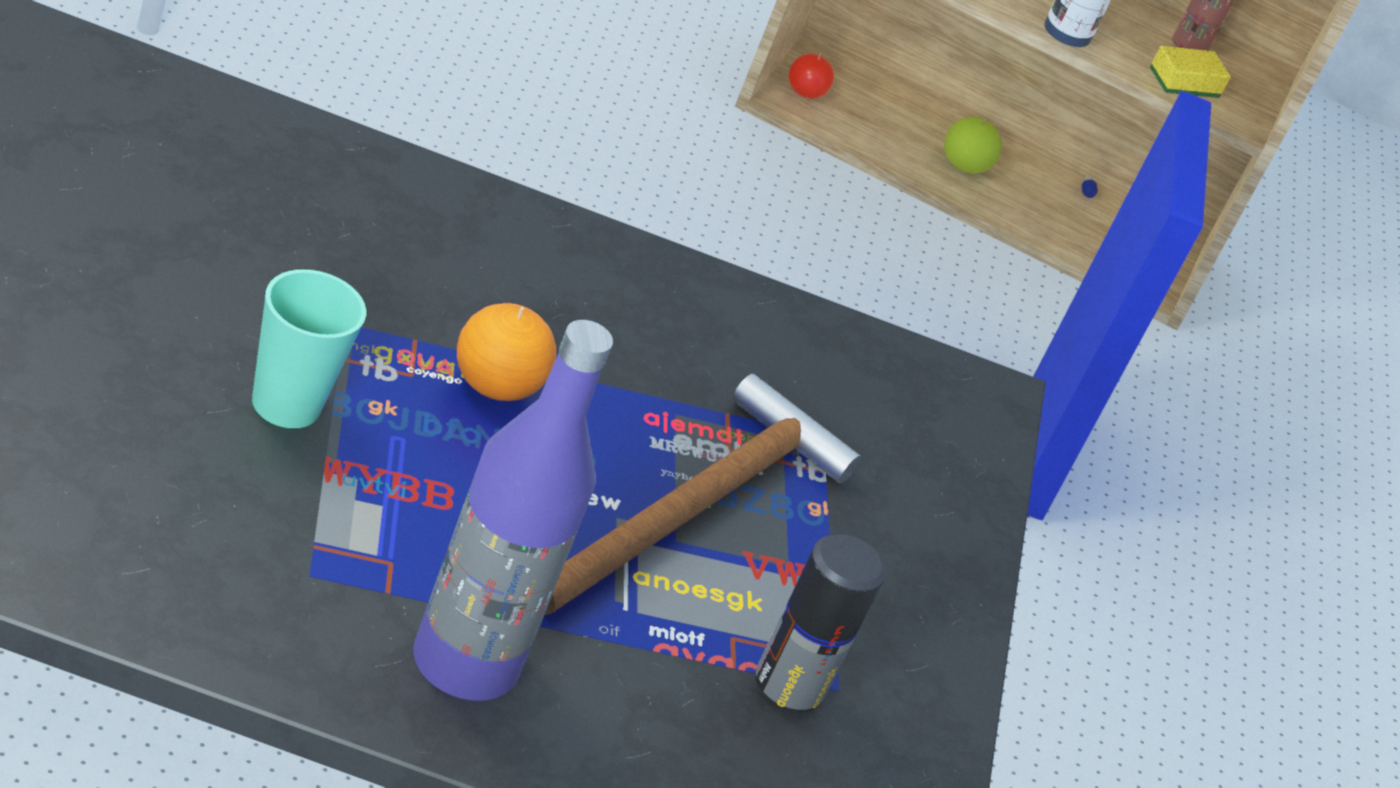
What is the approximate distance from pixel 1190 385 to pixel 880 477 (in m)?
1.637

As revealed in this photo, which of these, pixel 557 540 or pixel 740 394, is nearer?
pixel 557 540

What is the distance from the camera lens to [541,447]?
1779mm

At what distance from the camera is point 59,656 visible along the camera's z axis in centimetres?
184.3

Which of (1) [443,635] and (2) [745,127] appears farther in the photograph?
(2) [745,127]

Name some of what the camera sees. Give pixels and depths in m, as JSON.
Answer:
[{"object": "hammer", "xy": [711, 485], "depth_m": 2.110}, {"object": "cup", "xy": [303, 344], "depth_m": 1.986}]

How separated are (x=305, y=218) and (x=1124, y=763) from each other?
1.354 meters

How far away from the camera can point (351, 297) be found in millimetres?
2030

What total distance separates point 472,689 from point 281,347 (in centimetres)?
29.0

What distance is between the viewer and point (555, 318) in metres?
2.240

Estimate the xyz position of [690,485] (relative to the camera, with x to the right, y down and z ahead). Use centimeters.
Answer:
(-0.7, 6.8, 210.2)

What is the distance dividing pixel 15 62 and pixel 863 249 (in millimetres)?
1689

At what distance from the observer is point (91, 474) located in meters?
1.953

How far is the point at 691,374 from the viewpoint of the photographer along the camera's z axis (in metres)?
2.242

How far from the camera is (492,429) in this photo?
6.947ft

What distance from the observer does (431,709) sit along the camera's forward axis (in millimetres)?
1889

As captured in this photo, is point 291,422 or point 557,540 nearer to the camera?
point 557,540

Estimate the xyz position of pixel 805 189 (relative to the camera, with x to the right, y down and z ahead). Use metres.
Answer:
(0.144, -0.279, 3.831)
